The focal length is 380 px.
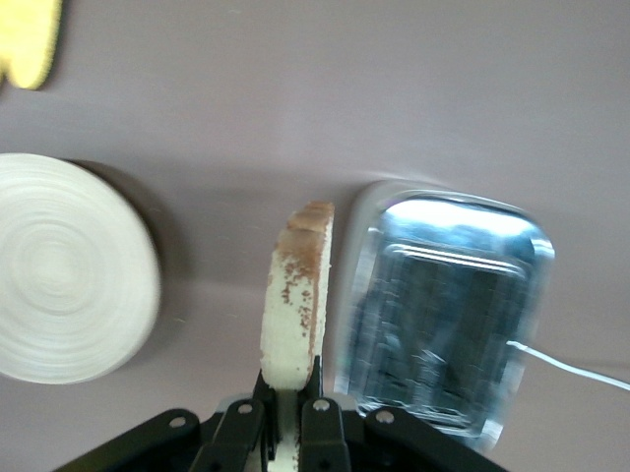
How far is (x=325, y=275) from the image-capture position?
20.1cm

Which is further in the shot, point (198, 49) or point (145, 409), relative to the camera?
point (145, 409)

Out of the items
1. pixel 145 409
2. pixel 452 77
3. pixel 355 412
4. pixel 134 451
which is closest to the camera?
pixel 134 451

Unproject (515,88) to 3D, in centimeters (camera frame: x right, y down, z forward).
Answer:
(23.6, -17.7, 44.9)

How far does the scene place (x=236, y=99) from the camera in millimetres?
464

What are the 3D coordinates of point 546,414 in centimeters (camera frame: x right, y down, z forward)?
(32.0, 24.7, 52.6)

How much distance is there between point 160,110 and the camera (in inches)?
18.48

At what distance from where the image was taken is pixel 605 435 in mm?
528

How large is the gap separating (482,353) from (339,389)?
13.5 centimetres

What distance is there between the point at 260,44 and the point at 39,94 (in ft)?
0.932

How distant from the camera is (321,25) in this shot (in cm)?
44.4

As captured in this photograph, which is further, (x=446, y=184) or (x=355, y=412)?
(x=446, y=184)

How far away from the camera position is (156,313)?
1.703 feet

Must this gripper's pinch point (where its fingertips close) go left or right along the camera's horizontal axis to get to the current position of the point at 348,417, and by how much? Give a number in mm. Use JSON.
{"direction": "right", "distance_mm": 21}

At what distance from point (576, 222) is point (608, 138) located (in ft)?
0.350

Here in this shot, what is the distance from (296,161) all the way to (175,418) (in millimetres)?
394

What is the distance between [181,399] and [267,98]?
431 millimetres

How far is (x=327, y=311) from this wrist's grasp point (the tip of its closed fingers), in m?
0.348

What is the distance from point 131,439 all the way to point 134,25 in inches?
19.55

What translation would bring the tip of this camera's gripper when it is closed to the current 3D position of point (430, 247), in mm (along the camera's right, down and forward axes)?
(101, -52, 141)

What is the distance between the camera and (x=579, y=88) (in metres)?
0.447

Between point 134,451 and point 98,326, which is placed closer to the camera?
point 134,451

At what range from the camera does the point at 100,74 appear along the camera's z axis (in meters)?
0.464

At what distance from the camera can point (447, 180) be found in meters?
0.472

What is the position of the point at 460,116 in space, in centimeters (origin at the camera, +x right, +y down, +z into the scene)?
(17.2, -14.6, 45.7)

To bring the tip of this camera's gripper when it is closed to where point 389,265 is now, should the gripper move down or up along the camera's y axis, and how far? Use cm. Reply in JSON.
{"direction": "up", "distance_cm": 3.6}

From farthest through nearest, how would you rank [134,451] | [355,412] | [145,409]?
1. [145,409]
2. [355,412]
3. [134,451]
